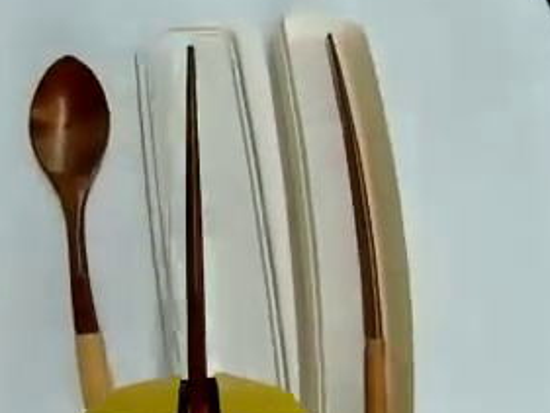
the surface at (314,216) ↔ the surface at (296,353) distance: 3 inches
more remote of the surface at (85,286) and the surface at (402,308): The surface at (402,308)
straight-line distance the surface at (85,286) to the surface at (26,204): 2 inches
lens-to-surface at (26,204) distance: 7 inches
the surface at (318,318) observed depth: 8 inches
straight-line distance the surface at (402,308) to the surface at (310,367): 2 inches
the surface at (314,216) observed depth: 8 inches
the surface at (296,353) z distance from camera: 8 inches
